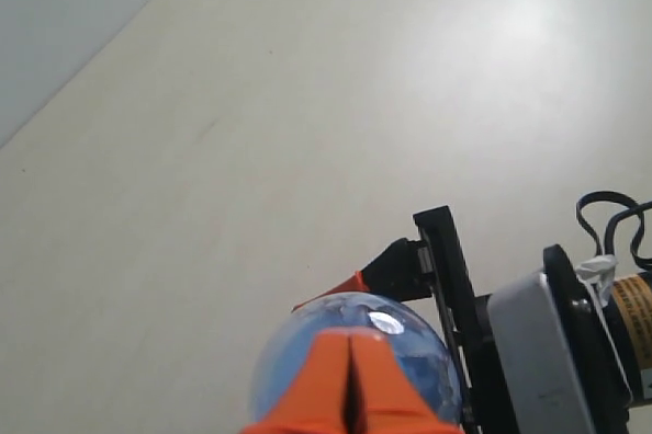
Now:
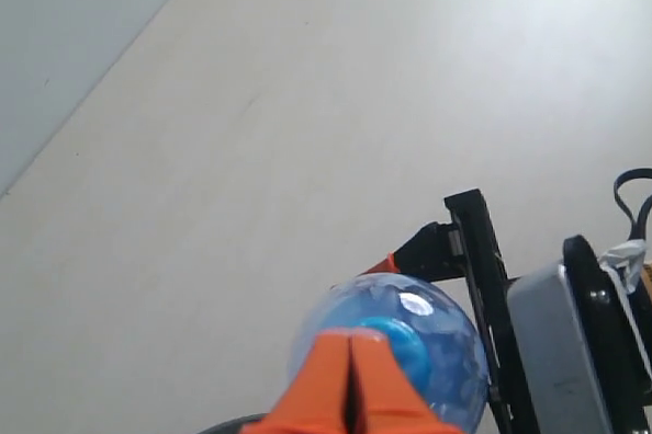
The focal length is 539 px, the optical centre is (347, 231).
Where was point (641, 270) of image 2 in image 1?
[611, 285]
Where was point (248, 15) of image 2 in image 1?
[211, 38]
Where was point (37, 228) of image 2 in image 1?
out of view
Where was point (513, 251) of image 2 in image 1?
[475, 276]
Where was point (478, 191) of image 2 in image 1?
[446, 208]
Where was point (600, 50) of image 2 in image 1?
[553, 88]
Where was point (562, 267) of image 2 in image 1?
[543, 276]
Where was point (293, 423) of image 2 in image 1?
on the gripper
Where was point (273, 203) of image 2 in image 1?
[234, 224]
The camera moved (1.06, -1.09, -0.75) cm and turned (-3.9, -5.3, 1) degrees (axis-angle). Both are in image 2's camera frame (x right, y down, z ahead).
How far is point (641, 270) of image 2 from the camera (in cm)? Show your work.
Same point in image 1: (611, 285)
Lens distortion: small
Without the rotation = (611, 285) rotated by (3.9, 5.3, -1) degrees = (675, 245)
Disparity in x = 675 - 641 = 34 px
Pixels from centre = 675 - 347 = 328 px
Depth = (focal length × move right - pixels from centre × move ahead) / disparity = (539 × 1.06 - 328 × (-0.75)) / 34 = (571.34 - (-246)) / 34 = 817.34 / 34 = 24.0 cm
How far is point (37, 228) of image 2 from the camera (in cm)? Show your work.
Same point in image 1: out of view, so can't triangulate
Depth by eye ≈ 44.8 cm
